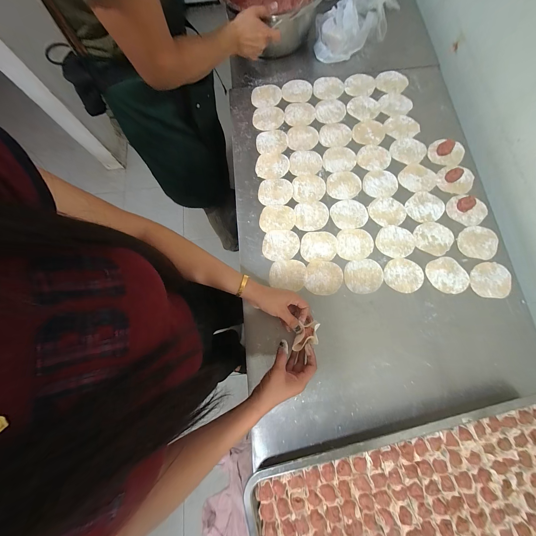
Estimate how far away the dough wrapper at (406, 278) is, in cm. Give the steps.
Edges: (383, 276), (424, 276)
Physical size ≈ 9.1 cm
Size in pixels = 424 - 383 = 41 px
Focal length ≈ 230 px
Depth = focal length × physical size / size in pixels = 230 × 9.1 / 41 = 51.0 cm
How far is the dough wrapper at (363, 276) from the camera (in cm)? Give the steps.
Edges: (343, 276), (383, 276)
Physical size ≈ 8.9 cm
Size in pixels = 383 - 343 = 40 px
Depth = focal length × physical size / size in pixels = 230 × 8.9 / 40 = 51.2 cm
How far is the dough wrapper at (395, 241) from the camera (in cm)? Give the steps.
Edges: (375, 241), (414, 241)
Physical size ≈ 9.2 cm
Size in pixels = 414 - 375 = 39 px
Depth = focal length × physical size / size in pixels = 230 × 9.2 / 39 = 54.3 cm
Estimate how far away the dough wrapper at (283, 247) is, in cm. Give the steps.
Edges: (262, 245), (300, 245)
Physical size ≈ 8.9 cm
Size in pixels = 300 - 262 = 38 px
Depth = focal length × physical size / size in pixels = 230 × 8.9 / 38 = 53.9 cm
